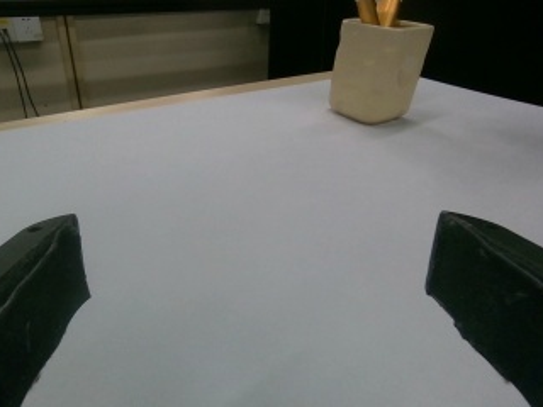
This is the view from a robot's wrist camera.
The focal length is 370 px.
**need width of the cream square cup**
About 3.8 inches, judging by the image.

